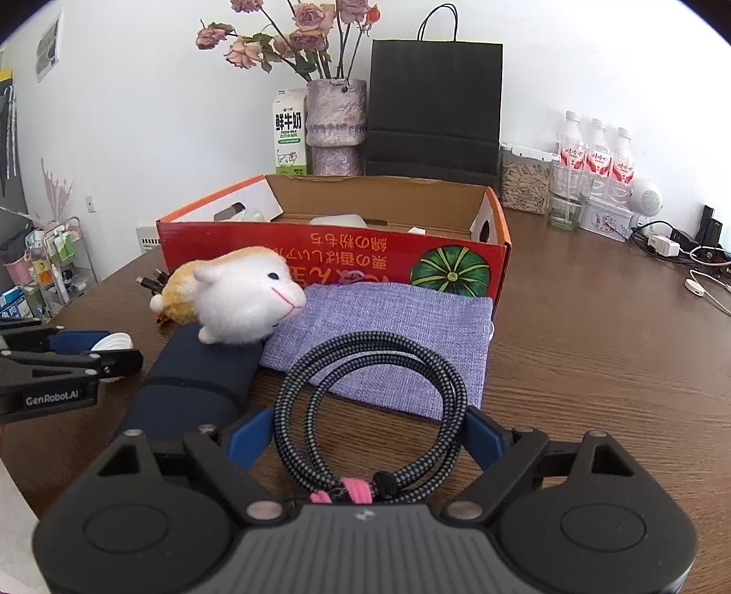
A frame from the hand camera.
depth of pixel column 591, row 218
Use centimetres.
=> approximately 51.1 centimetres
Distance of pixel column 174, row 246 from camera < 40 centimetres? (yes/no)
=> yes
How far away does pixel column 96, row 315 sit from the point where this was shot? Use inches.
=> approximately 11.2 inches
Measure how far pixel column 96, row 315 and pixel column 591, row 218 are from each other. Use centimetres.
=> approximately 77.7 centimetres
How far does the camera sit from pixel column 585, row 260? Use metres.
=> approximately 0.401 metres
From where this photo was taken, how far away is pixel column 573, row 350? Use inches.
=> approximately 9.5 inches
